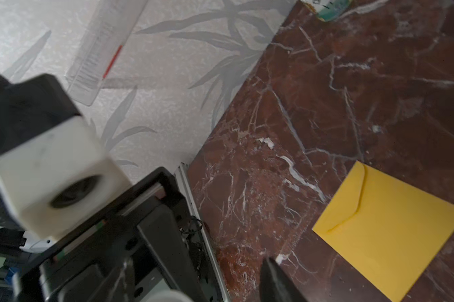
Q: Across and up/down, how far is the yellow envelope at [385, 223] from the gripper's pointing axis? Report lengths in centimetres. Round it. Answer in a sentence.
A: Shift 22 cm to the right and 11 cm down.
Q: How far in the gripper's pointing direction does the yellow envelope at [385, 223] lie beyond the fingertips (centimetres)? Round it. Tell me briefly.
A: Looks like 13 cm.
